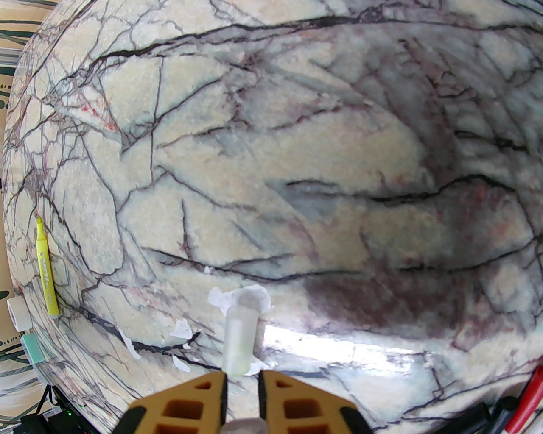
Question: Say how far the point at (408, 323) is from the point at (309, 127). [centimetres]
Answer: 9.2 centimetres.

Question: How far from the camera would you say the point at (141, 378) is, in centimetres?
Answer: 20.0 centimetres.

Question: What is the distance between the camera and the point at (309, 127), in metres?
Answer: 0.112 metres.

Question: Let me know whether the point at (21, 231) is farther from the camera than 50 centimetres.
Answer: No.

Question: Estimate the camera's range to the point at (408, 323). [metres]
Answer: 0.097 metres.

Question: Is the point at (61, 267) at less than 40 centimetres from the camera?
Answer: Yes.

